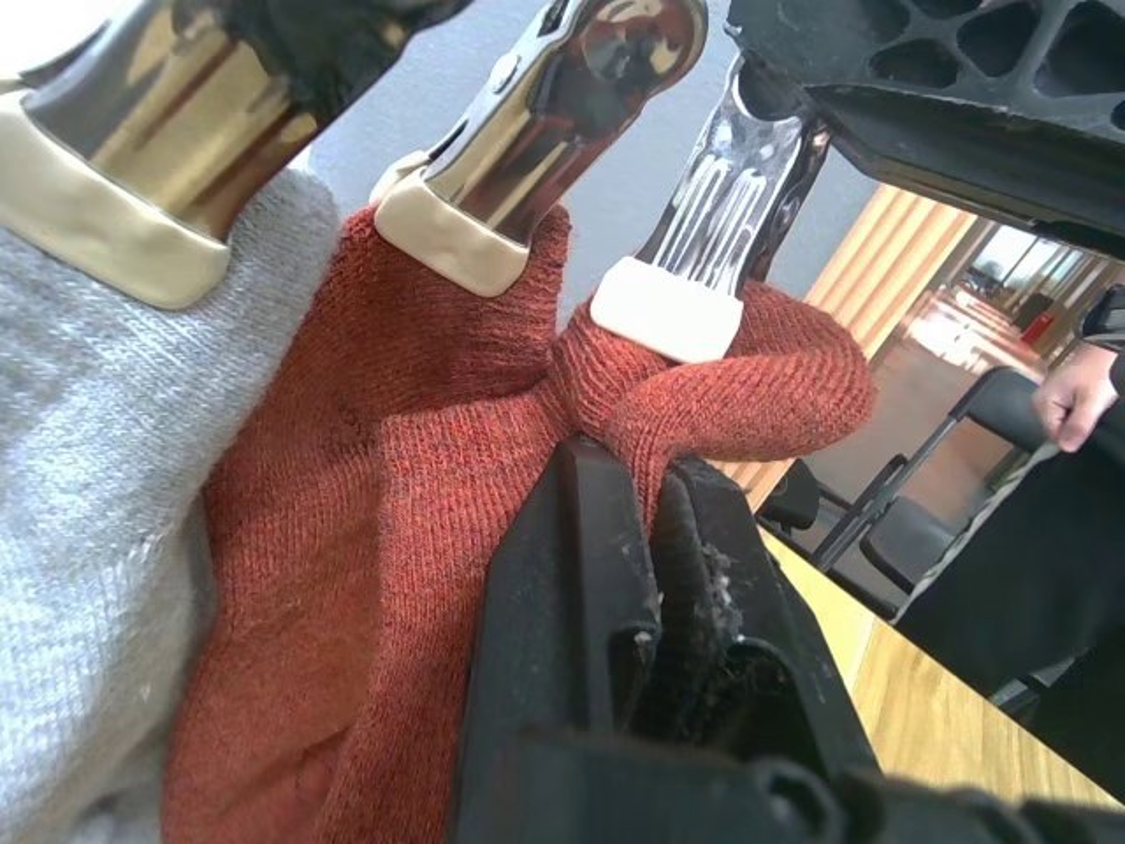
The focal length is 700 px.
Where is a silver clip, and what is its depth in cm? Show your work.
Location: (572, 87)
Opposite edges: (515, 47), (614, 138)
Size in pixels = √((614 − 515)² + (138 − 47)²) = 134 px
Real size ≈ 1.7 cm
Distance from the camera = focal length × real size / size in pixels = 700 × 1.7 / 134 = 8.9 cm
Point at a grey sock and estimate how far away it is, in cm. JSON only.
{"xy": [127, 396], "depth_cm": 7.2}
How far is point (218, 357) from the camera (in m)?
0.077
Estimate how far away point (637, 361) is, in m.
0.098
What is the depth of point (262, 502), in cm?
11.6
